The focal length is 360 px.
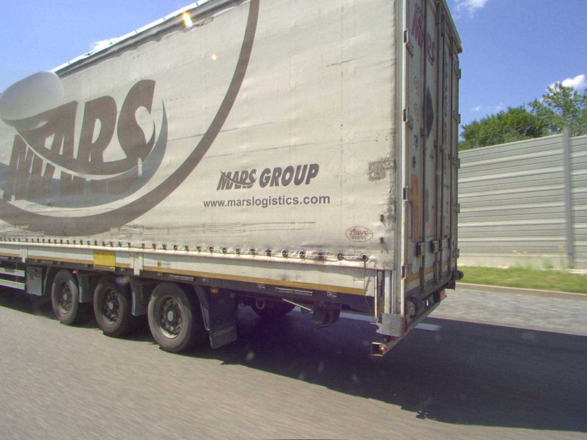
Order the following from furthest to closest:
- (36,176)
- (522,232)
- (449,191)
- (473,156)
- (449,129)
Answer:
1. (522,232)
2. (36,176)
3. (473,156)
4. (449,129)
5. (449,191)

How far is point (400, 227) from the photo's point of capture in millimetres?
2843

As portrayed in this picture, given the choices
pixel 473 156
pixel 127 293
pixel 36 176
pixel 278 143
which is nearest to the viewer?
pixel 278 143

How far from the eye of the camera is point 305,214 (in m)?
3.34

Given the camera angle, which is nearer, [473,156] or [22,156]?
[473,156]

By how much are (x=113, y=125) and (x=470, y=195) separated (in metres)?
4.64

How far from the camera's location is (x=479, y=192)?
14.1 ft

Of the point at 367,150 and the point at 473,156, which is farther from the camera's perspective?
the point at 473,156

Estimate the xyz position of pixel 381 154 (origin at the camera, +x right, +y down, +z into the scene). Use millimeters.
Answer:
(724, -513, 2941)

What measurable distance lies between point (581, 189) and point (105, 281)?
12259 millimetres

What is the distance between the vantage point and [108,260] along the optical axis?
5.13 m

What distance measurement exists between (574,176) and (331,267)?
10.8 metres

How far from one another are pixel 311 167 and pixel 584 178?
1074 centimetres

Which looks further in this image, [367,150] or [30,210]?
[30,210]

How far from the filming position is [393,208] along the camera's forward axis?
9.46ft

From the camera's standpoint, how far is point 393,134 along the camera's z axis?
9.47ft

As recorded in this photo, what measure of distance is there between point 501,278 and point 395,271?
26.5 ft

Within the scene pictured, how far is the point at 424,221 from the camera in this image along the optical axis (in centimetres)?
272

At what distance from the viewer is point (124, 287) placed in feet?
16.4

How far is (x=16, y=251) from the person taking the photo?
6767 mm

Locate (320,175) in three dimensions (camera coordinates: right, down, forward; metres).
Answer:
(0.25, -0.38, 3.25)

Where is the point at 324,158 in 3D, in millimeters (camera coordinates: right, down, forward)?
(285, -529, 3223)

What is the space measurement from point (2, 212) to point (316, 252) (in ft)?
23.1
